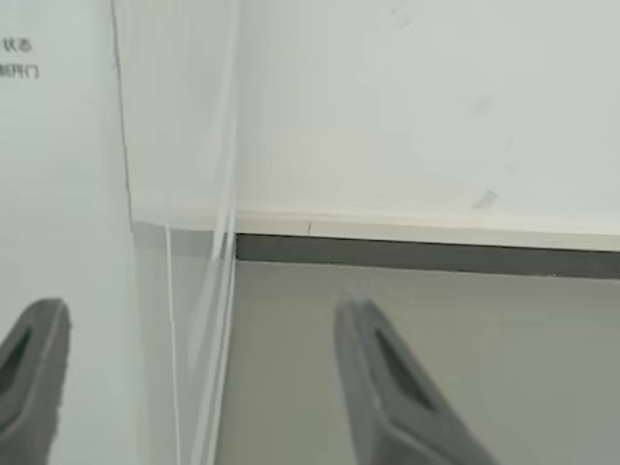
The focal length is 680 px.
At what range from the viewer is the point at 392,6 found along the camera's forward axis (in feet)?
2.505

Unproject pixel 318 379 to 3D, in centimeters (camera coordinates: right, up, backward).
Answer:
(0.9, -16.2, -75.3)

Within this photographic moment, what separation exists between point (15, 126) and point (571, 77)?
2.405ft

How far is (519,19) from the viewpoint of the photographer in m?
0.770

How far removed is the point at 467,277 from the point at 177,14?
0.723 metres

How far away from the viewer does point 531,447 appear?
688mm

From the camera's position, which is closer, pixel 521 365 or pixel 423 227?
pixel 521 365

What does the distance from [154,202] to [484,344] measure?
2.148ft

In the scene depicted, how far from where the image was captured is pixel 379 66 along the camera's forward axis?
2.621 ft

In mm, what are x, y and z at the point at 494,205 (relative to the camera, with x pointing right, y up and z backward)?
(221, 33, -885)

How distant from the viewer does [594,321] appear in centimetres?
86.6

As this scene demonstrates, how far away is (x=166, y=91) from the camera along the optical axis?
0.243 meters

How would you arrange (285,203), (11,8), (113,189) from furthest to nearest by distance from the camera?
(285,203) > (113,189) > (11,8)

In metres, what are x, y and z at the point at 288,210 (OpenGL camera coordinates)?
(-0.030, 0.029, -0.899)

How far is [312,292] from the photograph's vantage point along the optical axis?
0.883 meters

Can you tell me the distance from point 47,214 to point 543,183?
0.764 metres

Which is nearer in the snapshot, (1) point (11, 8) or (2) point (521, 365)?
(1) point (11, 8)

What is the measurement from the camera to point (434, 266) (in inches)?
36.54

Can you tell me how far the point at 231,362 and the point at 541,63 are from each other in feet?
1.539

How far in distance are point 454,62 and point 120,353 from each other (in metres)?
0.654

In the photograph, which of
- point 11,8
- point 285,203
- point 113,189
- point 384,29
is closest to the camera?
point 11,8

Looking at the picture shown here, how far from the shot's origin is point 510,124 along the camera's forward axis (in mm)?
828

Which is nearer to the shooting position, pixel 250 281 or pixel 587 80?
pixel 587 80
